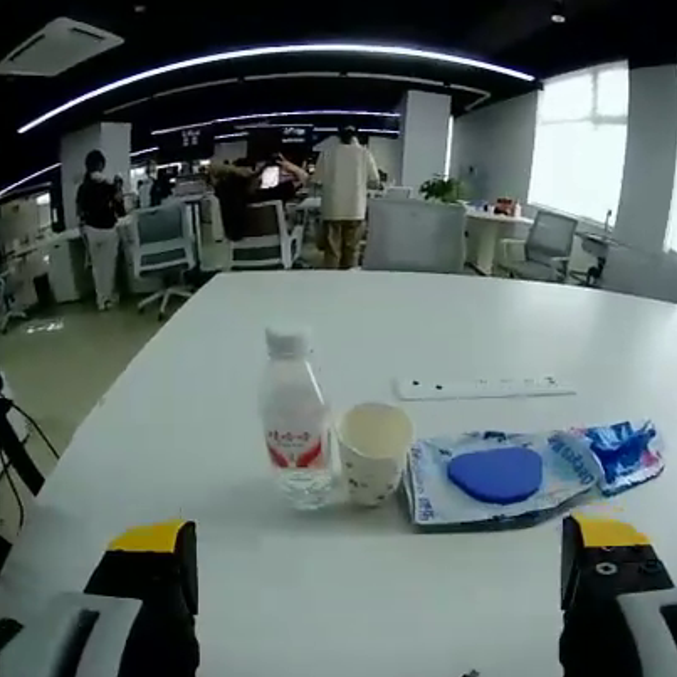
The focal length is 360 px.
Q: Starting at the bottle at (x=291, y=397) in the picture, which horizontal direction leads away from the white power strip, right or left?
A: left
Q: Suppose the photo fades out column by column, beginning on the right. Is the white power strip gone before the middle of the picture?
A: yes
Q: If the only one of the white power strip and the bottle at (x=291, y=397) left unmoved is the one nearest the lens, is the bottle at (x=291, y=397) left unmoved?
A: yes
Q: Assuming the paper cup and the white power strip were identical in real size, which would cover fewer pixels, the white power strip or the paper cup?
A: the white power strip
